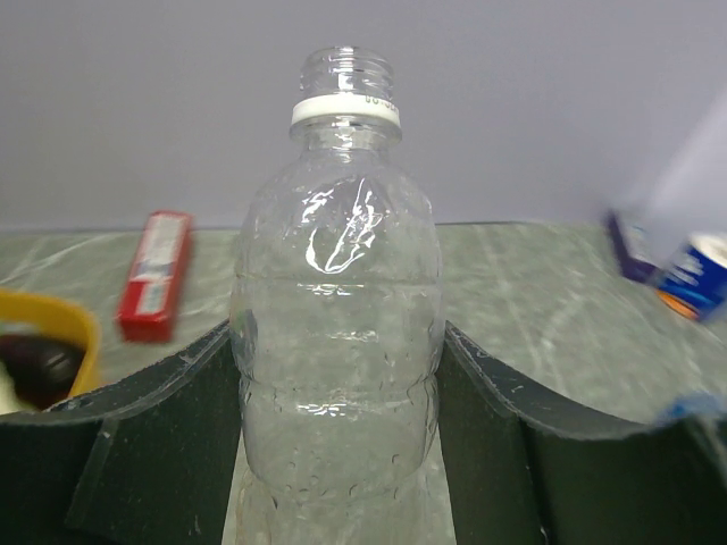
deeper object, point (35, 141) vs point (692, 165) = point (692, 165)
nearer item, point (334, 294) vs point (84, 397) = point (84, 397)
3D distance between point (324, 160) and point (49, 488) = 0.086 m
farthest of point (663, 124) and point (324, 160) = point (663, 124)
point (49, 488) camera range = 0.055 m
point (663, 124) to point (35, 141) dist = 0.957 m
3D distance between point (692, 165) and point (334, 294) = 0.952 m
